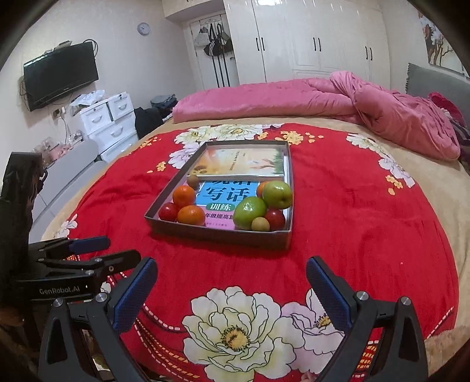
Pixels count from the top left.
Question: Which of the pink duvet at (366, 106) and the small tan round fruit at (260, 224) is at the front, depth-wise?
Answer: small tan round fruit

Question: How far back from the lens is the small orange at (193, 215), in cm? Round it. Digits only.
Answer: 25

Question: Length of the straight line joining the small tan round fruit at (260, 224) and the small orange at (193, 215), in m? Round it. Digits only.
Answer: 0.10

